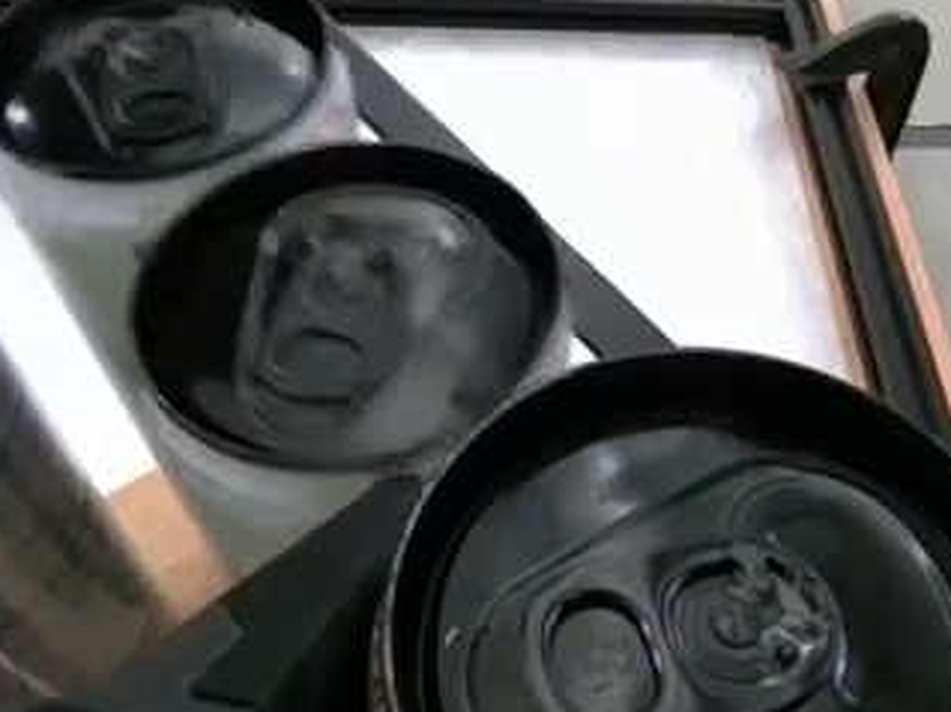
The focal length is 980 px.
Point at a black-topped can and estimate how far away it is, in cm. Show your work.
Pixel: (345, 300)
Edge pixels: (151, 425), (530, 208)
Span in the image = sqrt((530 - 151)^2 + (425 - 208)^2) = 437 px
Physical span ≈ 5.4 cm
Distance = focal length * physical span / span in the image = 980 * 5.4 / 437 = 12.1 cm
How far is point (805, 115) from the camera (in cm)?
46.1
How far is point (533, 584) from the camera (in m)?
0.081
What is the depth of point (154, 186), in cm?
13.7
